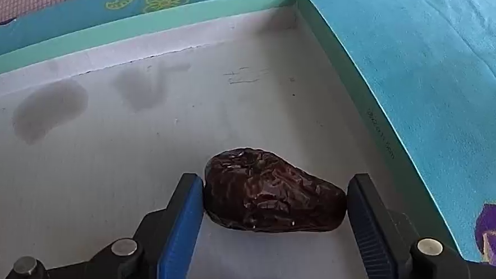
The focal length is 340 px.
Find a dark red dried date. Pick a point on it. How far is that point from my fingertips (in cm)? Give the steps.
Where the fingertips would meet: pixel (275, 188), depth ≈ 12.9 cm
Dark red dried date: pixel (253, 190), depth ≈ 11.6 cm
Ahead = object depth − fingertip depth = 11.6 − 12.9 = -1.3 cm
Right of the fingertips ≈ -0.8 cm
Down from the fingertips ≈ -0.3 cm
Total distance = √(ahead² + right² + down²) = √((-1.3)² + (-0.8)² + (-0.3)²) = 1.6 cm
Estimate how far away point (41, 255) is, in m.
0.122
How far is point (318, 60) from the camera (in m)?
0.195
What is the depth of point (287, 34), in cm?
22.3
